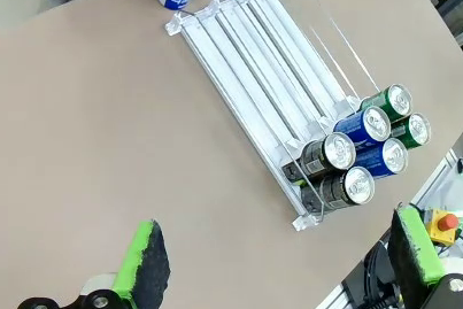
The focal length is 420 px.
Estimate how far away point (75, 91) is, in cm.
54.1
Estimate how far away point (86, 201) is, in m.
0.50
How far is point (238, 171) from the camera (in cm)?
60.9
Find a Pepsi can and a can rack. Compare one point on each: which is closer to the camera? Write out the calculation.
Pepsi can: at (386, 159), depth ≈ 55.6 cm
Can rack: at (274, 79), depth ≈ 68.3 cm
Depths: 55.6 < 68.3
Closer to the camera: Pepsi can
